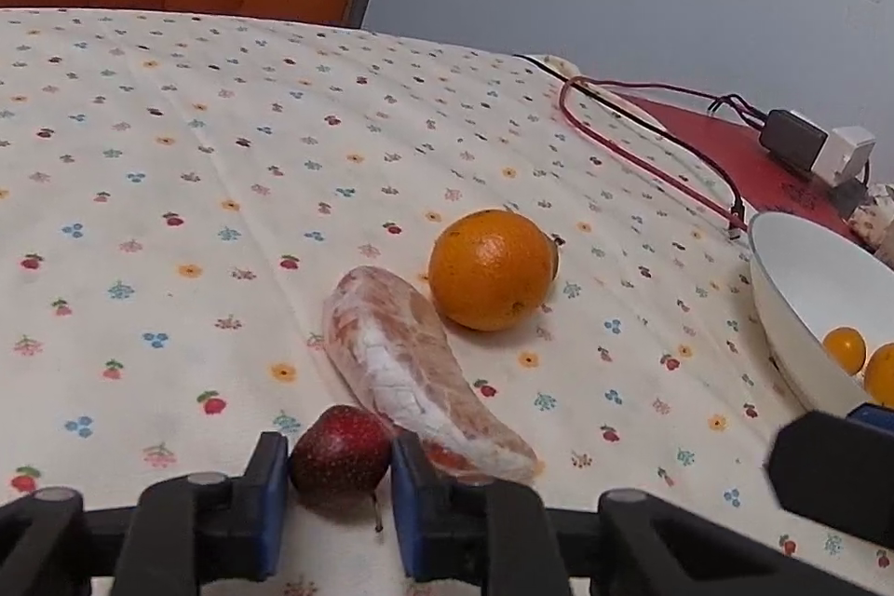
### Seen from the camera, in which direction would pushing the small red fruit at (341, 462) sideways never bring it nearer to the orange at (490, 271): right or left?
left

### Would light from a torch held at the small red fruit at (341, 462) have to travel left or right across the picture to reach the orange at (490, 271)?
right

### With y measured upward from the image's bottom edge, which of the peeled pomelo wedge at (418, 376) or the orange at (490, 271) comes first when sorting by y ascending?
the peeled pomelo wedge

